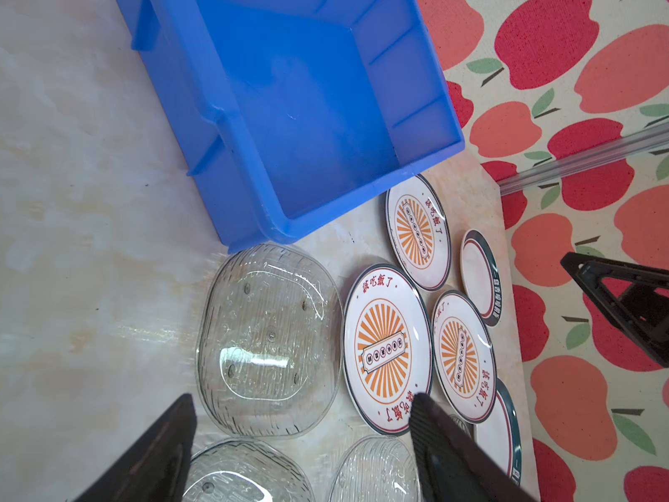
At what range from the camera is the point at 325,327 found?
299mm

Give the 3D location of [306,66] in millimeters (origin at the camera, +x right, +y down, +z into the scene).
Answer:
(-36, -212, 339)

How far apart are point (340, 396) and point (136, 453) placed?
10.19 inches

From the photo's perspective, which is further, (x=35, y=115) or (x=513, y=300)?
(x=513, y=300)

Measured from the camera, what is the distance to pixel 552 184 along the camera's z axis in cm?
83.4

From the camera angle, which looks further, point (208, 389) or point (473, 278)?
point (473, 278)

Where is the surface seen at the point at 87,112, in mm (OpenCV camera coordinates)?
(-173, -90, 176)

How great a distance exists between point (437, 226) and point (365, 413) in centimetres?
32.0

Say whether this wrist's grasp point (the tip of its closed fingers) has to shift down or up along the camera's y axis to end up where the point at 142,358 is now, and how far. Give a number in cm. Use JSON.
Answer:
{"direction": "down", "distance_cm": 1.9}

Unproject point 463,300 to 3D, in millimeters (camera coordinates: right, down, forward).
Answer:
(216, 79, 510)

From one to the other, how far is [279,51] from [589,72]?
2.091 feet

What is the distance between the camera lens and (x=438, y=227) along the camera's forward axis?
1.671ft

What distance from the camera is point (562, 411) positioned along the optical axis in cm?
68.9

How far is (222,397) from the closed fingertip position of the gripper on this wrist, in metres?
0.150

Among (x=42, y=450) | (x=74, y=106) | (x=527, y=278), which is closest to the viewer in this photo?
(x=42, y=450)

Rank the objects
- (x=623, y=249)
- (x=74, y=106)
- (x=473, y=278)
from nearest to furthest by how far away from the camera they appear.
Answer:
(x=74, y=106) → (x=473, y=278) → (x=623, y=249)

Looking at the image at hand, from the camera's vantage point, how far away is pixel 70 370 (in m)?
0.151

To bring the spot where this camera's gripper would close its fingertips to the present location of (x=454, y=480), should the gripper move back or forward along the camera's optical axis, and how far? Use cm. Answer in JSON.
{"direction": "back", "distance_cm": 2.0}

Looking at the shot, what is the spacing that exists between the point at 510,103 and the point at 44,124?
0.797m

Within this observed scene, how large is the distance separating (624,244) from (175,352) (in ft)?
3.001

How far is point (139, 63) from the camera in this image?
207 mm

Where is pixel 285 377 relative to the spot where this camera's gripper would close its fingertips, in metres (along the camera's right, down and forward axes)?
(-0.034, 0.058, 0.160)

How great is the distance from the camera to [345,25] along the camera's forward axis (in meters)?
0.414

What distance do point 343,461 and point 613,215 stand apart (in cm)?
82.2

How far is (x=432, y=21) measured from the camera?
1.677 feet

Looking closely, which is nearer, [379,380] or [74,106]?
[74,106]

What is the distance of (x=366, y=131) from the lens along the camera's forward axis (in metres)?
0.411
